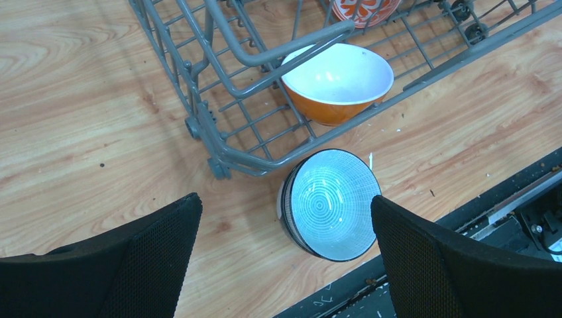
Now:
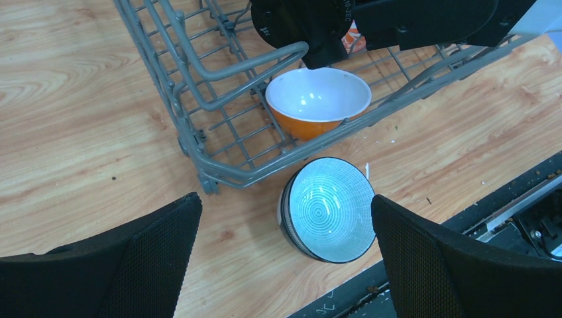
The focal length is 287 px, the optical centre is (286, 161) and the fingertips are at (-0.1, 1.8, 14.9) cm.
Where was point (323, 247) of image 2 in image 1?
[323, 242]
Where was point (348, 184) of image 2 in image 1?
[352, 177]
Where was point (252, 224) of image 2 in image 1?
[250, 215]
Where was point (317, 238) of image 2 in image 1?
[317, 232]
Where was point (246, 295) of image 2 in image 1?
[242, 289]
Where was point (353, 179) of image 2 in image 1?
[358, 171]
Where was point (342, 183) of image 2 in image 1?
[345, 175]
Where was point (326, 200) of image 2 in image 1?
[328, 192]
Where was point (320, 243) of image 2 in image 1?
[320, 238]
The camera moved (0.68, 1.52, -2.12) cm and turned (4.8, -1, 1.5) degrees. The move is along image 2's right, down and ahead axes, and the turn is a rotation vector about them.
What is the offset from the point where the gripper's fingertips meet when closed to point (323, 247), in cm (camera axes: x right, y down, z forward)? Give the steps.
In image 1: (323, 242)
Lens distortion: small
With the camera's turn undone = (323, 242) rotated by (-4.8, 1, -1.5) degrees = (332, 268)
Shift in y = 268 − 247 = 21 px
Pixels from centre = 268 − 161 = 107 px
Depth = (focal length × move down − pixels from centre × move ahead) ÷ shift = (287 × 1.52 − 107 × (-2.12)) ÷ 21 = (436.24 − (-226.84)) ÷ 21 = 663.08 ÷ 21 = 31.6 cm
Right of the camera = (x − centre x) × depth ÷ focal length = (323 − 286) × 31.6 ÷ 287 = 4.1 cm
Down from the camera = (y − centre y) × depth ÷ focal length = (247 − 161) × 31.6 ÷ 287 = 9.5 cm
From the fingertips = (right, down, depth) − fingertips = (4.1, 9.5, 31.6) − (-0.1, 1.8, 14.9) = (4.2, 7.7, 16.7) cm
Is that point where the fingertips would close? no
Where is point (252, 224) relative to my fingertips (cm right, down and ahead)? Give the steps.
In image 1: (250, 215)
Lens distortion: small
With the camera's turn undone = (250, 215) rotated by (-4.8, 1, -1.5) degrees = (256, 241)
Shift in y = 241 − 224 = 17 px
Pixels from centre = 241 − 161 = 80 px
Depth = (focal length × move down − pixels from centre × move ahead) ÷ shift = (287 × 1.52 − 80 × (-2.12)) ÷ 17 = (436.24 − (-169.6)) ÷ 17 = 605.84 ÷ 17 = 35.6 cm
Right of the camera = (x − centre x) × depth ÷ focal length = (252 − 286) × 35.6 ÷ 287 = -4.2 cm
Down from the camera = (y − centre y) × depth ÷ focal length = (224 − 161) × 35.6 ÷ 287 = 7.8 cm
From the fingertips = (right, down, depth) − fingertips = (-4.2, 7.8, 35.6) − (-0.1, 1.8, 14.9) = (-4.1, 6.0, 20.7) cm
Is that point where the fingertips would close? no
